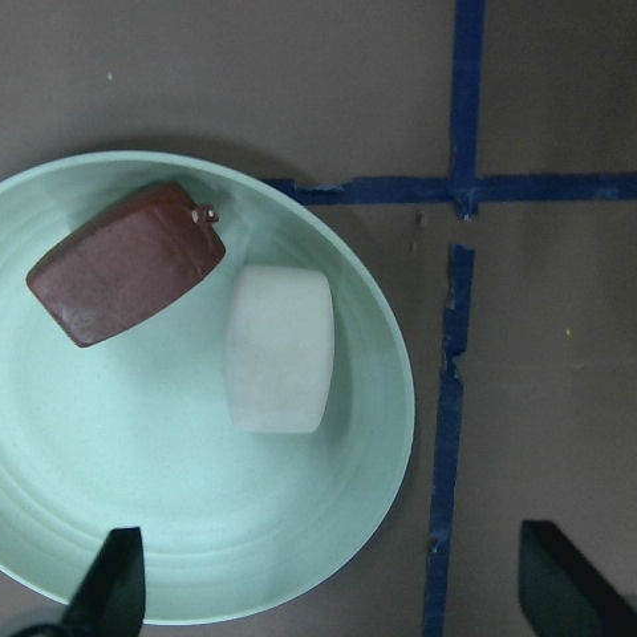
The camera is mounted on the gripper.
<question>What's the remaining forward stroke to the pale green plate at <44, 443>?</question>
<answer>0.103 m from the fingertips.</answer>
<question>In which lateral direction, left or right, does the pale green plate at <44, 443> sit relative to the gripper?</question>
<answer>Left, no doubt.</answer>
